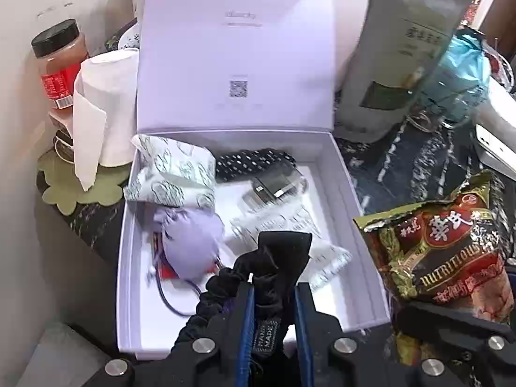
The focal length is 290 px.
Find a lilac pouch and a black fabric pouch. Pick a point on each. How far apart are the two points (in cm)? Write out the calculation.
Lilac pouch: at (191, 244), depth ≈ 27.4 cm
Black fabric pouch: at (278, 265), depth ≈ 12.3 cm
Gap across the image ≈ 8.3 cm
Depth gap = 27.4 − 12.3 = 15.1 cm
Straight-line distance = √(gap across the image² + depth gap²) = √(8.3² + 15.1²) = 17.2 cm
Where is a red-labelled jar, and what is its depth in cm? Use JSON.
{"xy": [60, 59], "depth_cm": 24.5}
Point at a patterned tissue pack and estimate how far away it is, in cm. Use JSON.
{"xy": [175, 176], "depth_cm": 28.3}
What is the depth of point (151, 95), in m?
0.307
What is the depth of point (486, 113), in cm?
53.1
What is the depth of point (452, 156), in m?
0.504
